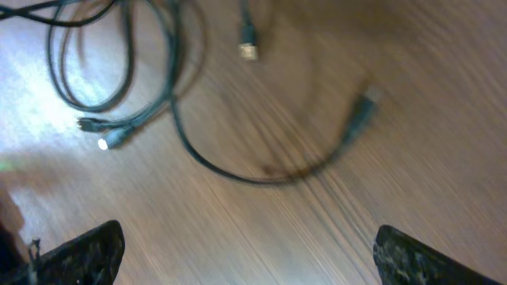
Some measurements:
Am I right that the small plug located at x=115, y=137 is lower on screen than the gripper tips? no
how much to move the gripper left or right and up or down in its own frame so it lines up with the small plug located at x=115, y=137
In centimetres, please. left 15.0, then down 4.0
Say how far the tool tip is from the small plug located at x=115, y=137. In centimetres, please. 24.0
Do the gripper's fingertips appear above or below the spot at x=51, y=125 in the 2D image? below
